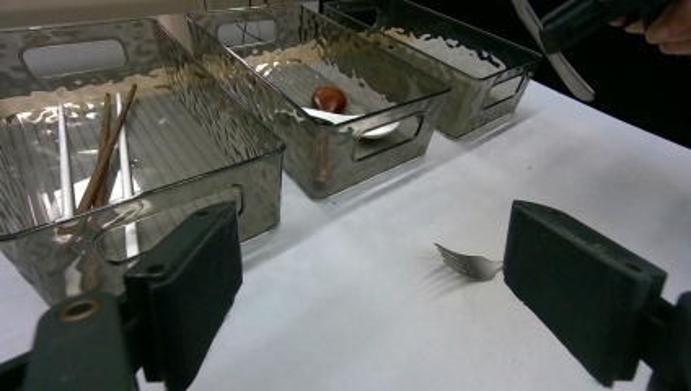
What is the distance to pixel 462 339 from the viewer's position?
23.3cm

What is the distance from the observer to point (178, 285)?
63 millimetres

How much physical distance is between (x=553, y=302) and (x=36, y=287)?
0.23 metres

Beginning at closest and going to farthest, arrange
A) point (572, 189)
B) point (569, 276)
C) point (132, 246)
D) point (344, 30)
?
point (569, 276) → point (132, 246) → point (572, 189) → point (344, 30)

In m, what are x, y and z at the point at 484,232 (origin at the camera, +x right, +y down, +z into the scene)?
(0.122, 0.032, 0.309)

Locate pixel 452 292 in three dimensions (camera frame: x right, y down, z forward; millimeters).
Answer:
(78, 71, 259)

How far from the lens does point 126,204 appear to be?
7.12 inches

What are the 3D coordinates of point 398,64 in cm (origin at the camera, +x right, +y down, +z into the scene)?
(5.6, -13.8, 37.0)

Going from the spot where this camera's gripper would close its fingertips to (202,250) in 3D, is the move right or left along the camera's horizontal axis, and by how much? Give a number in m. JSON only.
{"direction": "left", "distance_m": 0.039}

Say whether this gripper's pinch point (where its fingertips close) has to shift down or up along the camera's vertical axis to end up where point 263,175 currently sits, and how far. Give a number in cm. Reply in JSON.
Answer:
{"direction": "up", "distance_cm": 2.1}

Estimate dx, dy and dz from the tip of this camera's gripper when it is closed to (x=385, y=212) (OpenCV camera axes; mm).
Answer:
(25, 7, 197)

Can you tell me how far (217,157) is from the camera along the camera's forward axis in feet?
1.08

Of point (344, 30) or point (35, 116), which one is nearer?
point (35, 116)

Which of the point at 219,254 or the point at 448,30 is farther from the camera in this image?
the point at 448,30

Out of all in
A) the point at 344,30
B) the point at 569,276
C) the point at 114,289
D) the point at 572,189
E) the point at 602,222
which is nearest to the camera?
the point at 569,276

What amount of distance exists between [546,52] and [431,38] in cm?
28.9

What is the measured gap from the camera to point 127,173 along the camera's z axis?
0.29 m

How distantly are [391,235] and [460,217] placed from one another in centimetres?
7.2

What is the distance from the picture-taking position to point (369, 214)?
306 millimetres

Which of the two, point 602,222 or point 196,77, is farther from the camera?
point 602,222

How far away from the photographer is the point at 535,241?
0.275 ft

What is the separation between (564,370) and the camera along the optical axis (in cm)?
22.7

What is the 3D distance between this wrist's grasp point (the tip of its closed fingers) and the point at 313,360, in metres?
0.14

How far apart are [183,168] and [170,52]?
0.433ft

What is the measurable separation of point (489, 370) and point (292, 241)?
160mm

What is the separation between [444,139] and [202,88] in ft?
0.86

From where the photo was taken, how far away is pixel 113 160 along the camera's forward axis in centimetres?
30.5
